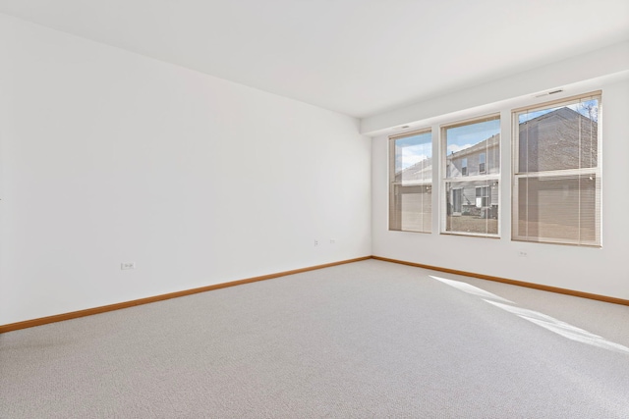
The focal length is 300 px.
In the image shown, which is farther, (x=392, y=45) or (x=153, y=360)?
(x=392, y=45)

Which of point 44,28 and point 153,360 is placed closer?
point 153,360

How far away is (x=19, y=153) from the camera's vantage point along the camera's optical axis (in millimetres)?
2768

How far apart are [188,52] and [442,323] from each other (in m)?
3.93

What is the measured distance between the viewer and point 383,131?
5871 millimetres

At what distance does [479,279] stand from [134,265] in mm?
4746

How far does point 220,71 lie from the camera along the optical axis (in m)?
3.84

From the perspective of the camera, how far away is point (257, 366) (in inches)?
82.8

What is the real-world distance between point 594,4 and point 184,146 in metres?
4.29

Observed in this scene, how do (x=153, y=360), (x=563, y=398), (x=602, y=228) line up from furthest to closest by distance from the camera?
(x=602, y=228)
(x=153, y=360)
(x=563, y=398)

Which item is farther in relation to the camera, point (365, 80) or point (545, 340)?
point (365, 80)

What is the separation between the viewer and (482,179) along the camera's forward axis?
4.70 meters

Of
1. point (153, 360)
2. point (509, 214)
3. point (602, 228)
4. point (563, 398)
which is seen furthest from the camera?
point (509, 214)

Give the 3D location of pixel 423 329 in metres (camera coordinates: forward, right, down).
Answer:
(2.74, 0.99, 1.09)

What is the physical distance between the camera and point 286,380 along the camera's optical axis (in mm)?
1939

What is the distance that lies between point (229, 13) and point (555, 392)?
3.72 meters

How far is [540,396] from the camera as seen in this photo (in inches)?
69.2

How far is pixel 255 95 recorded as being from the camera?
442cm

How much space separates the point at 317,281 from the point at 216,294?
1.46m

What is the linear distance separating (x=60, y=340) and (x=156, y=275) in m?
1.14

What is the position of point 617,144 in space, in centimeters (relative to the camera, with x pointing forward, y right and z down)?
(347, 351, -75)

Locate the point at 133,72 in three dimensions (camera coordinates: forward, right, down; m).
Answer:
(3.38, -2.04, -1.55)

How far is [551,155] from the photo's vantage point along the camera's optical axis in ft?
13.0
